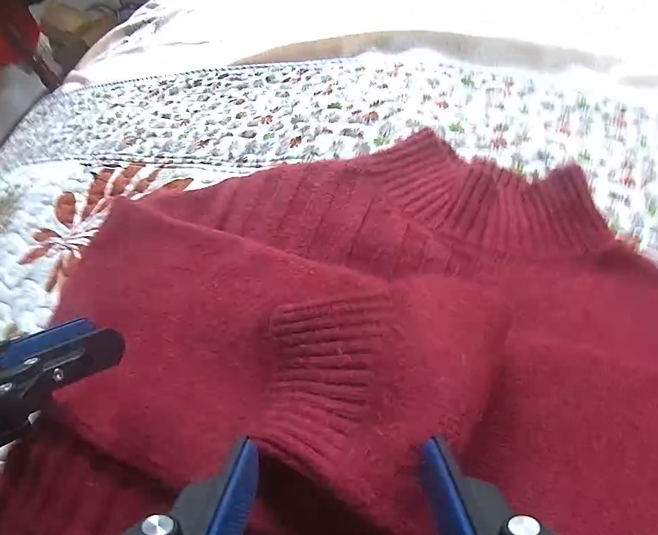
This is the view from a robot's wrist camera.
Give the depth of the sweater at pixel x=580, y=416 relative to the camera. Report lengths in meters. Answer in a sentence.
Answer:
The sweater at pixel x=580, y=416 is at a depth of 0.161 m.
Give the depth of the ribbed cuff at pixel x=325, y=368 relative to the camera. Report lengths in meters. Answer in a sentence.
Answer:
The ribbed cuff at pixel x=325, y=368 is at a depth of 0.169 m.
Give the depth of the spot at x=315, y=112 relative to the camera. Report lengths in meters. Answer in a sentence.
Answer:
The spot at x=315, y=112 is at a depth of 0.335 m.
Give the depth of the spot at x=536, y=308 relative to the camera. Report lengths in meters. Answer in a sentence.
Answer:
The spot at x=536, y=308 is at a depth of 0.198 m.
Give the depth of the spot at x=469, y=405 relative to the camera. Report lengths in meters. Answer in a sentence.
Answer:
The spot at x=469, y=405 is at a depth of 0.146 m.
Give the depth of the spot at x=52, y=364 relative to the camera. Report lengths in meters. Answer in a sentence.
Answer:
The spot at x=52, y=364 is at a depth of 0.151 m.
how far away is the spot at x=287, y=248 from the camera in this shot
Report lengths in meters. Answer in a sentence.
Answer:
From the look of it, the spot at x=287, y=248 is 0.253 m from the camera.
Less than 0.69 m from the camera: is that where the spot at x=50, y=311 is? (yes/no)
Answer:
yes
